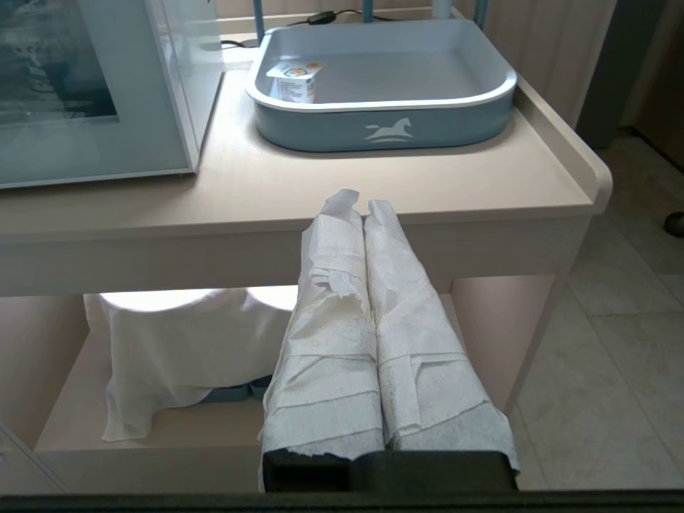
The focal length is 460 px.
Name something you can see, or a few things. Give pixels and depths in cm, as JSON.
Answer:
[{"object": "cup", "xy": [294, 80], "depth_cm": 58.1}]

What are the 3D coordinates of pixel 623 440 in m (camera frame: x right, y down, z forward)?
(0.729, 0.480, 1.223)

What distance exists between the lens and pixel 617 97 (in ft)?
7.035

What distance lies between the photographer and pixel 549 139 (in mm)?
540

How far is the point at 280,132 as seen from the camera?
0.562 meters

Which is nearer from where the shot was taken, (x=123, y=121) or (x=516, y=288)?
(x=123, y=121)

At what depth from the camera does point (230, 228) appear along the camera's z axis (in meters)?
0.465

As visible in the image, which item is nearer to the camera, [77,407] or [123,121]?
[123,121]

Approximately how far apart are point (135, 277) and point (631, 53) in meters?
2.281

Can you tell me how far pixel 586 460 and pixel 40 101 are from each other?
4.447 feet

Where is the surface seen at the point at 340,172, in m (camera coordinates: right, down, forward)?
(-0.003, -0.096, 0.527)

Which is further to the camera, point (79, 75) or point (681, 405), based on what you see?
point (681, 405)

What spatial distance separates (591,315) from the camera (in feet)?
4.921

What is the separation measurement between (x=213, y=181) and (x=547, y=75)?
0.907 m

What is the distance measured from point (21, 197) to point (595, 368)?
1453 mm

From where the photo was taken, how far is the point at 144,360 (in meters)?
0.762

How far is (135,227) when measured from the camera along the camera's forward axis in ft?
1.507

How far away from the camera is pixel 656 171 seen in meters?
2.059
